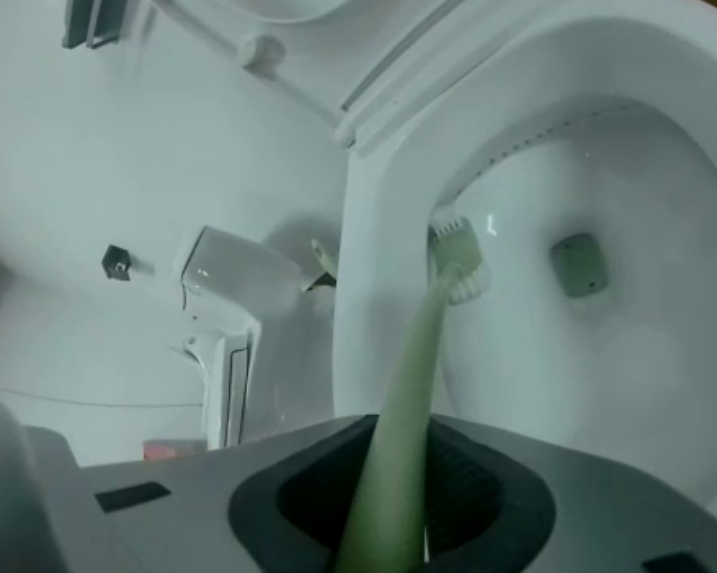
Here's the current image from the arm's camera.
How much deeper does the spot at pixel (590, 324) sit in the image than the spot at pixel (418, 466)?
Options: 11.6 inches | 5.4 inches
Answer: 5.4 inches
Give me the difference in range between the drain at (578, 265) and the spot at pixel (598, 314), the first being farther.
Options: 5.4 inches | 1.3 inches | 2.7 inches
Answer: 1.3 inches
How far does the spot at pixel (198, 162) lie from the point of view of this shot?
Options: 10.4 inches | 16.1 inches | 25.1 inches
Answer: 25.1 inches
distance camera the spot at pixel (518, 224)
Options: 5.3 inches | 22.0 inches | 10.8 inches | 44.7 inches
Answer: 10.8 inches
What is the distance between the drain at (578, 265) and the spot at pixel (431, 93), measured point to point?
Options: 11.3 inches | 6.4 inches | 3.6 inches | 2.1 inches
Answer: 11.3 inches
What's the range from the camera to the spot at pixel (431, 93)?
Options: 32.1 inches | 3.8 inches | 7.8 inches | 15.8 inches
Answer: 7.8 inches
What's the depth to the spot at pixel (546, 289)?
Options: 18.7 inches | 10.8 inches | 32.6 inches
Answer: 10.8 inches
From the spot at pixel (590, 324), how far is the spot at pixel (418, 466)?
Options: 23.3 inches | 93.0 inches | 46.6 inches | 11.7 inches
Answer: 11.7 inches
